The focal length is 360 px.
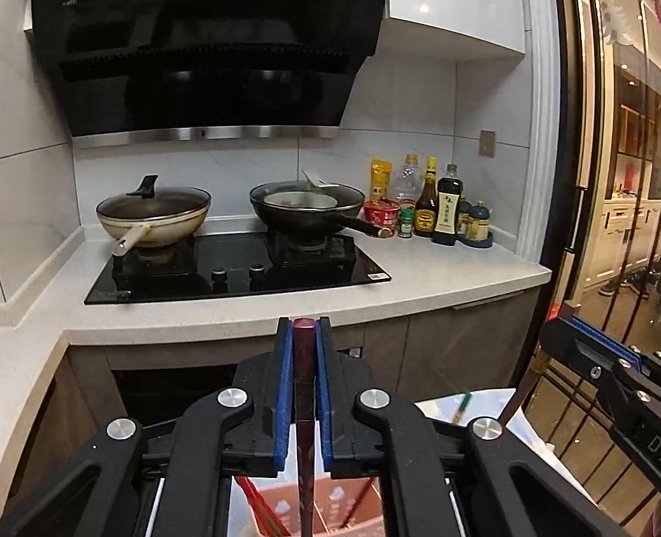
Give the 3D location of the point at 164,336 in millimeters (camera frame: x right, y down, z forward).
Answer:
(-333, 143, 675)

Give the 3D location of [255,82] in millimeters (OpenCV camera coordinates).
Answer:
(-213, -541, 944)

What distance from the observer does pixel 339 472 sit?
2.60 inches

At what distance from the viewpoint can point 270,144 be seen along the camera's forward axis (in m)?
1.159

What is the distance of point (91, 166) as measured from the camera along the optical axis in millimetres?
985

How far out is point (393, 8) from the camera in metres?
0.734

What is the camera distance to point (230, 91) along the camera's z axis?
945 mm

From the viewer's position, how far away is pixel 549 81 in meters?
0.845

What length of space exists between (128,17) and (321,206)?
71.4 cm

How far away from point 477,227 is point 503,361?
470 millimetres

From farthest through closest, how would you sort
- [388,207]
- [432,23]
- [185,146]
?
1. [388,207]
2. [185,146]
3. [432,23]

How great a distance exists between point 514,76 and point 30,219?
59.39 inches

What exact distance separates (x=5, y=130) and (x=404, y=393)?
1.226 metres

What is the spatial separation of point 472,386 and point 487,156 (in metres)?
0.809

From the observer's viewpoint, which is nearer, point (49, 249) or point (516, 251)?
point (49, 249)

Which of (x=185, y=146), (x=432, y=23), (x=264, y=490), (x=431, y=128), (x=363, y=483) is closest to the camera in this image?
(x=264, y=490)

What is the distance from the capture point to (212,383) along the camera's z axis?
2.538 ft

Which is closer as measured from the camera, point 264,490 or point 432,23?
point 264,490

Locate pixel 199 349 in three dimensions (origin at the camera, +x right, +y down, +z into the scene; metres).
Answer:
(-0.274, 0.176, 0.722)

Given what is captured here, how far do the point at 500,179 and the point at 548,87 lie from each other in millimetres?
382

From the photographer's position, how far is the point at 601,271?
2582mm

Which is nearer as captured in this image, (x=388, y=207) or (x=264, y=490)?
(x=264, y=490)

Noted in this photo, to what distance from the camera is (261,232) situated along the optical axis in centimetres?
120.8
